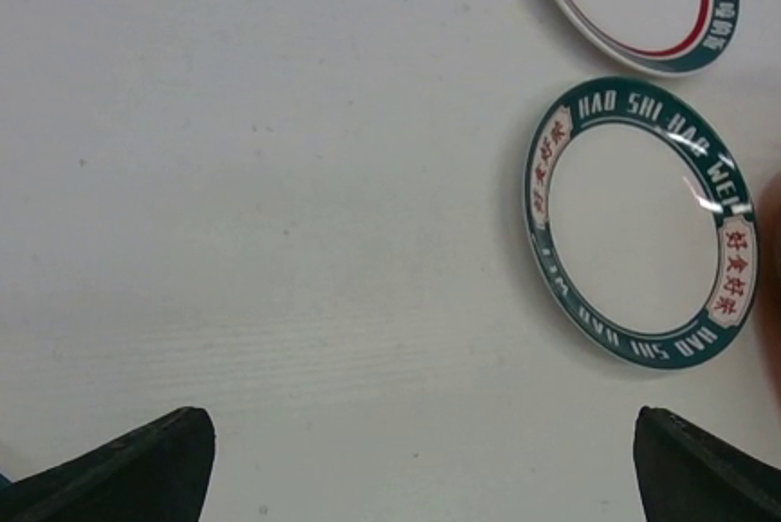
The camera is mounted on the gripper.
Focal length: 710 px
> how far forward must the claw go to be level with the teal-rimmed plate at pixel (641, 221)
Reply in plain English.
11.2 inches forward.
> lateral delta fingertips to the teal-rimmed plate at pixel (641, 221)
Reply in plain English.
5.4 inches to the right to line up with the teal-rimmed plate at pixel (641, 221).
